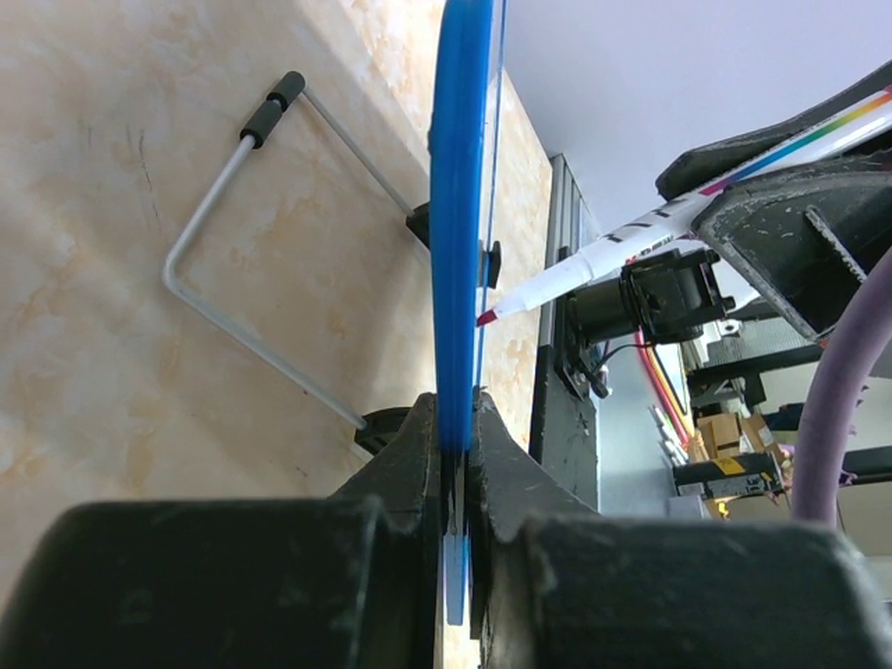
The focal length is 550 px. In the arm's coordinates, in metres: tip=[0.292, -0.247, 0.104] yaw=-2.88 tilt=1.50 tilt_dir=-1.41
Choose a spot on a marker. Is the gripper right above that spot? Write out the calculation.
Marker: at (866, 119)
Going straight down, the gripper lands at: (239, 467)
Offset right in the picture ≈ 0.031 m
Offset up in the picture ≈ 0.069 m
Picture right, in the arm's axes = (cos(yaw), sin(yaw)) = (cos(-2.88), sin(-2.88)) = (-0.966, -0.259)
Picture up, in the arm's axes = (-sin(yaw), cos(yaw)) = (0.259, -0.966)
Move = offset right × picture right + offset up × picture up = 0.031 × (-0.966, -0.259) + 0.069 × (0.259, -0.966) = (-0.012, -0.075) m
New position = tip + move = (0.292, -0.247) + (-0.012, -0.075) = (0.280, -0.322) m
Length of the move = √((-0.012)² + (-0.075)²) = 0.076 m
Lined up (within 0.02 m)? 0.076 ≥ 0.02, so no
